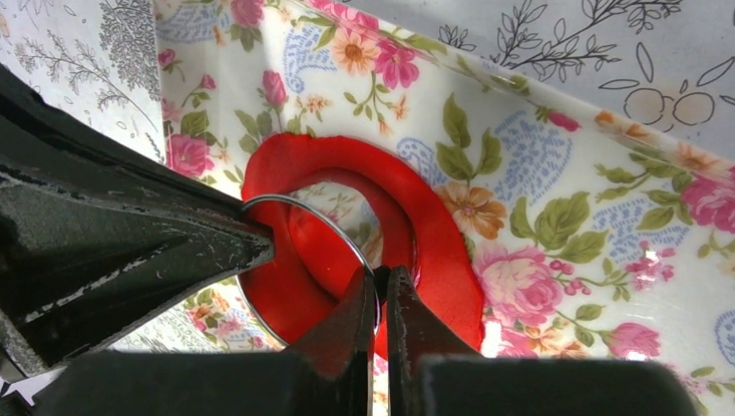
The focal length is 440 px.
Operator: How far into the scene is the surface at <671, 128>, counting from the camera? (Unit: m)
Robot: It's about 0.105 metres away.
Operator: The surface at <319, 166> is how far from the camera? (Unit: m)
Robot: Estimated at 0.170 metres.
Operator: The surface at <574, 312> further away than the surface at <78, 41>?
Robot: no
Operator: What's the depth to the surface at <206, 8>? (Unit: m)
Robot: About 0.175 metres.
